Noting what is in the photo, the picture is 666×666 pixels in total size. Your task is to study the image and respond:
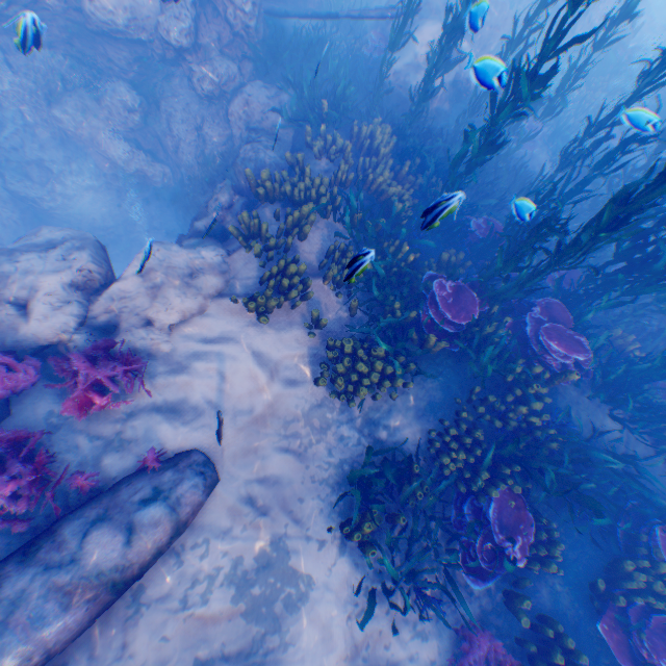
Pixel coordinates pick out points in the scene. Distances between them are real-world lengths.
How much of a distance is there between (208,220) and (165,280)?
2536 millimetres

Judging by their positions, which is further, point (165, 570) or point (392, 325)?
point (392, 325)

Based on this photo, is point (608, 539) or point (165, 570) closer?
point (165, 570)

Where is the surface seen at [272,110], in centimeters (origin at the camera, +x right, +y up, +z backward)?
(-177, 646, -968)

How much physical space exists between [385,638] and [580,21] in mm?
24426

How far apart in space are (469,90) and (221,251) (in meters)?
11.3

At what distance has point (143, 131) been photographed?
12.3 m

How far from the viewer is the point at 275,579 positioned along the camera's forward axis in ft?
17.2

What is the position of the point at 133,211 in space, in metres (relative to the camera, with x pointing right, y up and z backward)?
(-8.95, 5.44, -14.95)

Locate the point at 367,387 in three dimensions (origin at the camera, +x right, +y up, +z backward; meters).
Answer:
(0.68, -1.07, -6.52)

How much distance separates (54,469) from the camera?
4727 millimetres

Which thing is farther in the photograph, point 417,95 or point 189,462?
point 417,95

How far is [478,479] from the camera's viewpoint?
607 centimetres

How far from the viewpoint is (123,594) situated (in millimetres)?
4664

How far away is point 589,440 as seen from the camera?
6.94 meters

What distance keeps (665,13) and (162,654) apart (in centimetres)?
6191

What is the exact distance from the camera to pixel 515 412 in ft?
21.5

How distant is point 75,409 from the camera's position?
5270mm

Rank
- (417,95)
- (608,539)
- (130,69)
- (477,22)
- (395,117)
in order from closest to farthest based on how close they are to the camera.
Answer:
(477,22)
(608,539)
(417,95)
(395,117)
(130,69)

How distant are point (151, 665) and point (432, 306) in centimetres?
709

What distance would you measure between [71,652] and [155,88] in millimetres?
14358

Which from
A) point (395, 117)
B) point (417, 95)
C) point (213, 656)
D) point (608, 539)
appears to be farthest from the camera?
point (395, 117)

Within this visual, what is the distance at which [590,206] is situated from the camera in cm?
1088
